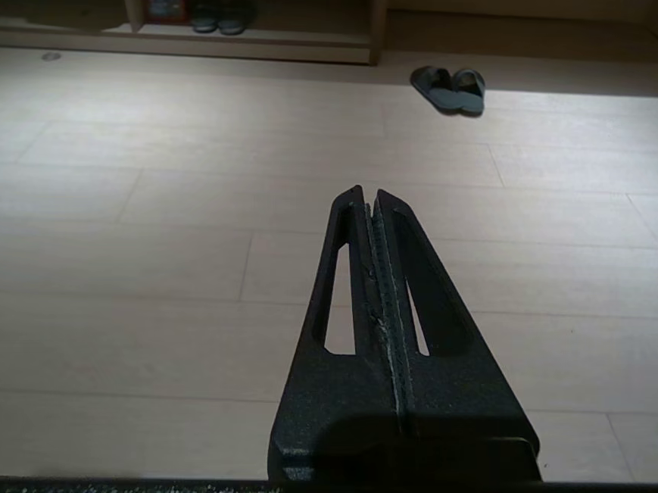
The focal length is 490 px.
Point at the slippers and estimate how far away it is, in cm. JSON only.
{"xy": [448, 89], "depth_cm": 154.8}
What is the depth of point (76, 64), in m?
1.57
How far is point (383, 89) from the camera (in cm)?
155.9
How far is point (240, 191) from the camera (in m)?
1.16
